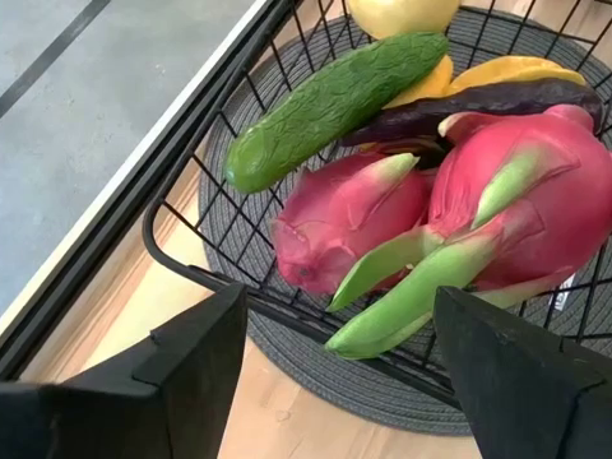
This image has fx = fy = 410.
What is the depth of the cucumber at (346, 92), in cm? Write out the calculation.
True size ≈ 15.5 cm
Edges: (226, 174), (434, 33)
Apparent size = √((434 - 226)² + (174 - 33)²) = 251 px
Distance from the camera = focal length · true size / apparent size = 410 · 15.5 / 251 = 25.3 cm
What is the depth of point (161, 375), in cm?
6.0
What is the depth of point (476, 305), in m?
0.091
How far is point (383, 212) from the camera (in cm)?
22.8
